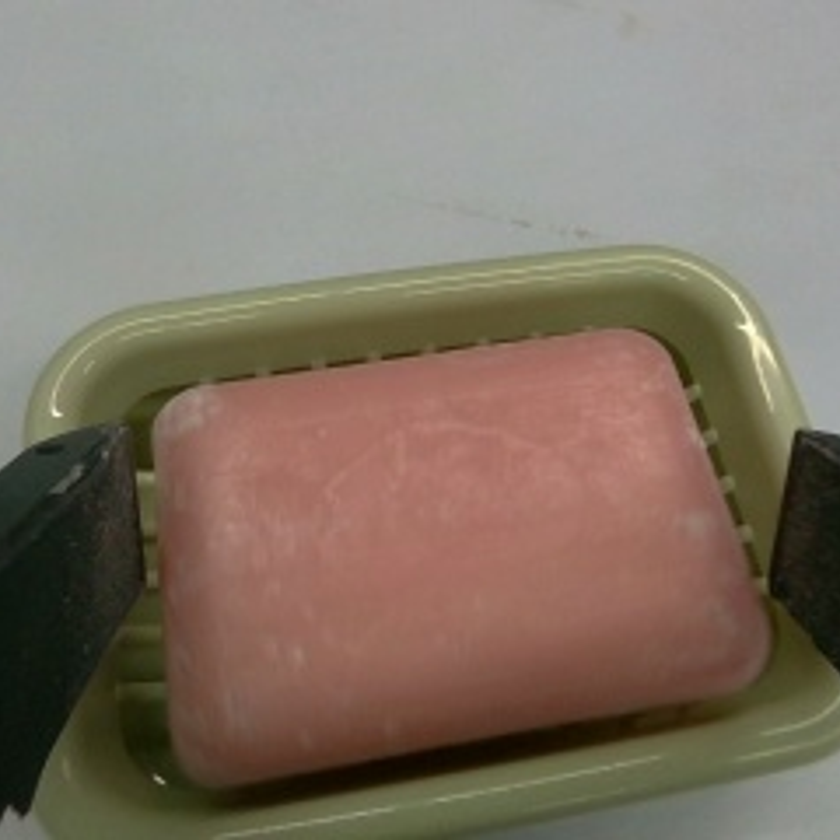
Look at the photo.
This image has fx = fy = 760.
Along its longest axis, how long is the pink soap bar?
Answer:
7.4 cm
